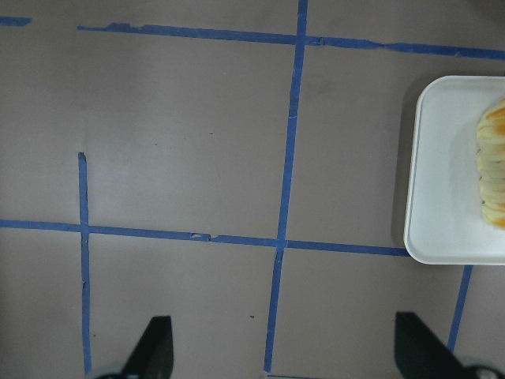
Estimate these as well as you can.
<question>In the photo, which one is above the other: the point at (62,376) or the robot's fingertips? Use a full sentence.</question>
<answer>In the photo, the robot's fingertips are above the point at (62,376).</answer>
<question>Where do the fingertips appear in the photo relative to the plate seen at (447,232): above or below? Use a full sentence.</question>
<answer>The fingertips appear below the plate seen at (447,232) in the photo.</answer>
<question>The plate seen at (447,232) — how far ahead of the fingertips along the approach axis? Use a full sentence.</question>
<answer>The approach depth from the fingertips to the plate is about 11 inches.</answer>
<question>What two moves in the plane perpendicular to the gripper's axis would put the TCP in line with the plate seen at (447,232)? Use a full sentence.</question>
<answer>Aligning the claw with the plate seen at (447,232) in the tool frame takes 9 inches right and 1 inch down.</answer>
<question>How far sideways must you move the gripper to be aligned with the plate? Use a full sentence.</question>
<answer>The left/right gap between the gripper fingers and the plate measures 9 inches right.</answer>
